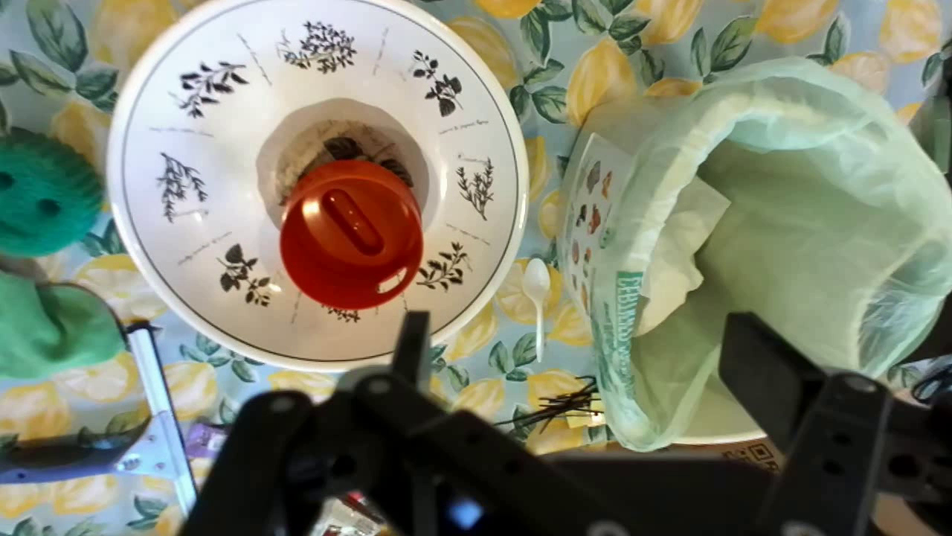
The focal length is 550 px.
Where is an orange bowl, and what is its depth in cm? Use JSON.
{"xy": [351, 237], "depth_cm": 51.1}
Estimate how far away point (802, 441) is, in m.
0.091
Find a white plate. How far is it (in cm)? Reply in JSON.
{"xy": [222, 142], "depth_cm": 46.2}
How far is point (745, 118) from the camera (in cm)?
33.6
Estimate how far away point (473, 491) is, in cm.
8.2
